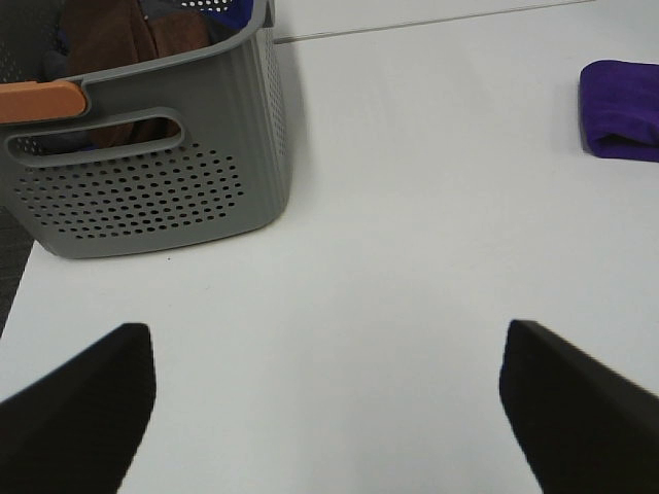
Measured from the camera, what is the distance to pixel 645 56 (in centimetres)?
58.9

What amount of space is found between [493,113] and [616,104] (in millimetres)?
114

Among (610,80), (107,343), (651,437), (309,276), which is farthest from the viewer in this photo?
(610,80)

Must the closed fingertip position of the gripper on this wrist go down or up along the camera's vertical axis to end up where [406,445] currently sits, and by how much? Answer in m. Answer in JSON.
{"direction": "down", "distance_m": 0.115}

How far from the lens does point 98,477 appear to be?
0.093 m

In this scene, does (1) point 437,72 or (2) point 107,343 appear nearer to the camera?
(2) point 107,343

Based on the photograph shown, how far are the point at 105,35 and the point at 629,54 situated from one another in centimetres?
58.2

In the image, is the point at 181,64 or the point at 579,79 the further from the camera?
the point at 579,79

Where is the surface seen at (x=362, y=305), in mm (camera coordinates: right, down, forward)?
(29, 65, 412)

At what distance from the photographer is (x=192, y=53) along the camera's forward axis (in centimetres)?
32.2

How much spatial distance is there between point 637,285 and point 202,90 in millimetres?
360

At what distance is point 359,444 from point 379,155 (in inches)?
11.22

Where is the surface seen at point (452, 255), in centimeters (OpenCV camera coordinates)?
(10.7, 2.7, 43.5)

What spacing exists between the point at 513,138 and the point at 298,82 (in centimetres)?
26.0

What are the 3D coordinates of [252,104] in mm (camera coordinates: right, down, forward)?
(-55, -88, 373)

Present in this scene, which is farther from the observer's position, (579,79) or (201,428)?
(579,79)

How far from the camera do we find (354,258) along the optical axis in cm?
44.3

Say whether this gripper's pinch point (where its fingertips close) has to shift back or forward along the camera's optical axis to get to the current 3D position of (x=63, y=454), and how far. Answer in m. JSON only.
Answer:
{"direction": "back", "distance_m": 0.039}

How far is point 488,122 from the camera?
541mm

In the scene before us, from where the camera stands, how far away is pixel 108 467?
97 millimetres

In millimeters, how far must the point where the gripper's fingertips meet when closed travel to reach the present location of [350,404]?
259

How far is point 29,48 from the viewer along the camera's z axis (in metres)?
0.540

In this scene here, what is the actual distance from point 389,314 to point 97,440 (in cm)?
32.6

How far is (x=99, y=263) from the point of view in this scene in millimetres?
467

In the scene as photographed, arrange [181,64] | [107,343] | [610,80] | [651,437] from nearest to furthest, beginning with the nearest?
[651,437] → [107,343] → [181,64] → [610,80]

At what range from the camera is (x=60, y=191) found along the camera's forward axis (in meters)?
0.395

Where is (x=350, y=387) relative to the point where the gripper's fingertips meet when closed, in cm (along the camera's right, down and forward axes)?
(1.7, 8.6, 24.8)
